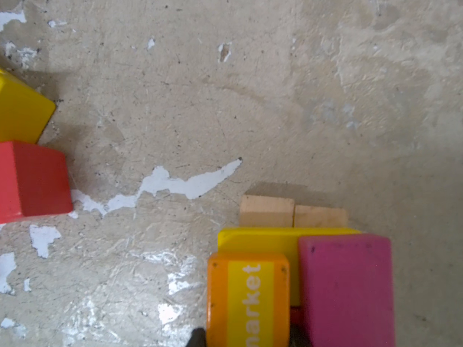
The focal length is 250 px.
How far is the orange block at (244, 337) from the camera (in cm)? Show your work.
Actual size ≈ 2.6 cm
Edges: (206, 337), (288, 338)
Size in the image = √((288 - 206)² + (338 - 337)²) = 82 px
Distance from the camera = focal length · actual size / size in the image = 250 · 2.6 / 82 = 7.9 cm
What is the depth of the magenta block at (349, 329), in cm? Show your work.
Actual size ≈ 2.9 cm
Edges: (307, 331), (394, 327)
Size in the image = √((394 - 307)² + (331 - 327)²) = 87 px
Distance from the camera = focal length · actual size / size in the image = 250 · 2.9 / 87 = 8.3 cm
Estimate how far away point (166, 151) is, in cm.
12.9
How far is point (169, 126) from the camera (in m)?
0.129
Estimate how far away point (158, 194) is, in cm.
12.9
